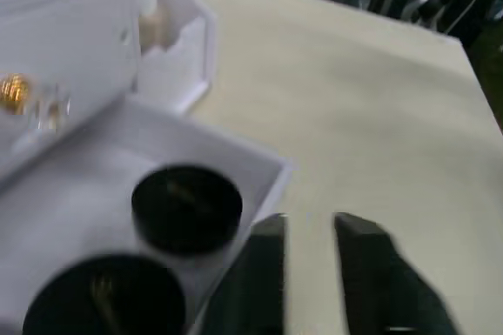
The compacts: how wide?
=> roughly 4.8 cm
